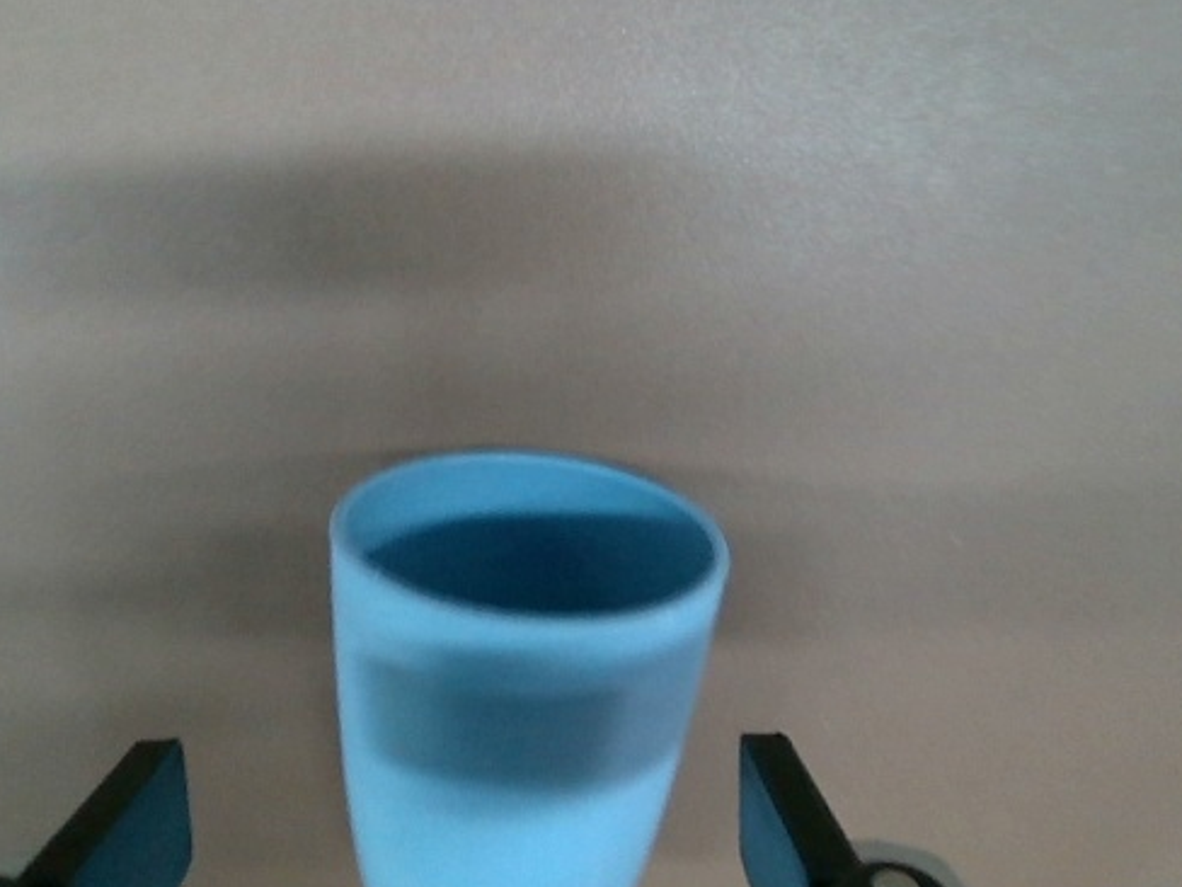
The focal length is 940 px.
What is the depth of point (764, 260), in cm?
20.5
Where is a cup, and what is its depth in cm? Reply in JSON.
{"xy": [529, 594], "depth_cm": 21.8}
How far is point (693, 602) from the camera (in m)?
0.175
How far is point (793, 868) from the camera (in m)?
0.118
